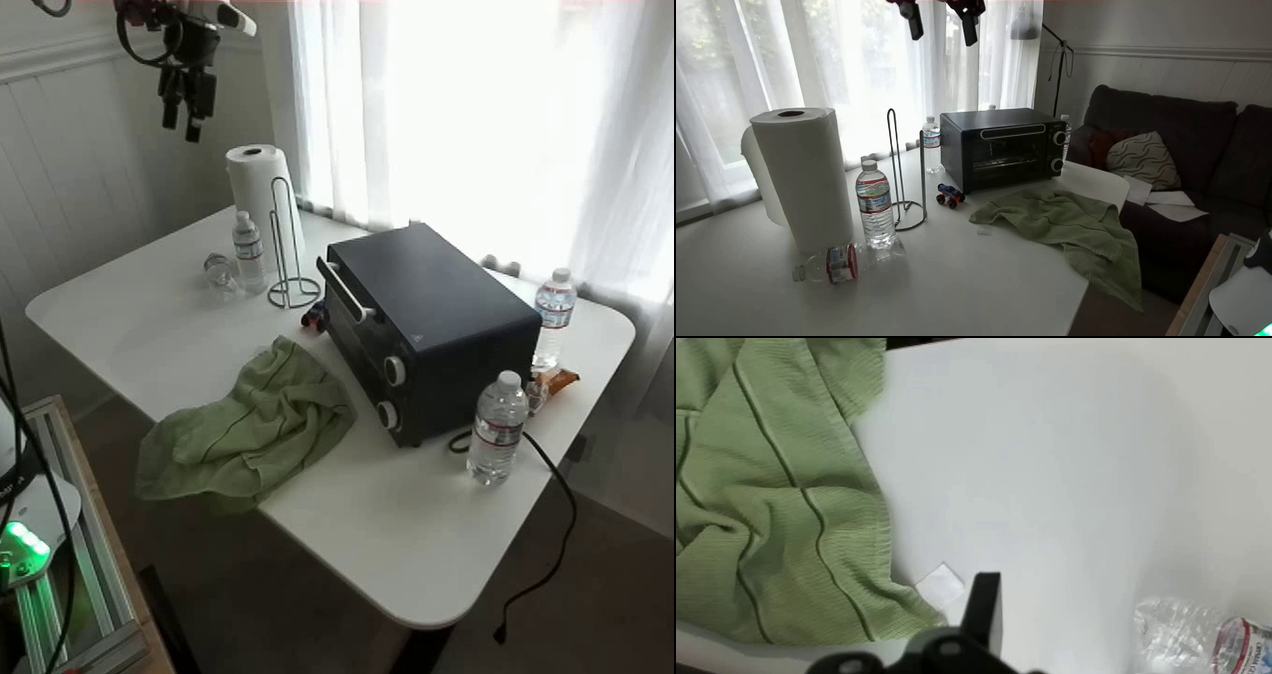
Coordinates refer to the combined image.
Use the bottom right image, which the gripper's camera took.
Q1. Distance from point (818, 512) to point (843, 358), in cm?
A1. Around 15.5cm

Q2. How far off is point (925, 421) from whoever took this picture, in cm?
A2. Around 58.9cm

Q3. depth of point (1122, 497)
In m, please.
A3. Around 0.568m

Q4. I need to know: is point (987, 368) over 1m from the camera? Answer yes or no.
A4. No

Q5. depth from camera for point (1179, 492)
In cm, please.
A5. Around 56.3cm

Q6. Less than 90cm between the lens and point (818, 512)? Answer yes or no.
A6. Yes

